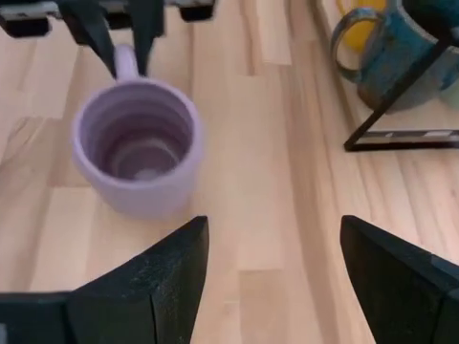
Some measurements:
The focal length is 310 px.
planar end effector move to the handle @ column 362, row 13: 3 inches to the right / 4 inches up
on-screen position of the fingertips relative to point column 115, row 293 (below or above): above
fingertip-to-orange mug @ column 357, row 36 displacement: 5 inches to the right / 3 inches up / 12 inches forward
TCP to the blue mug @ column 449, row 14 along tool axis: 10 inches
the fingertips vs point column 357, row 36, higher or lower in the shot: lower
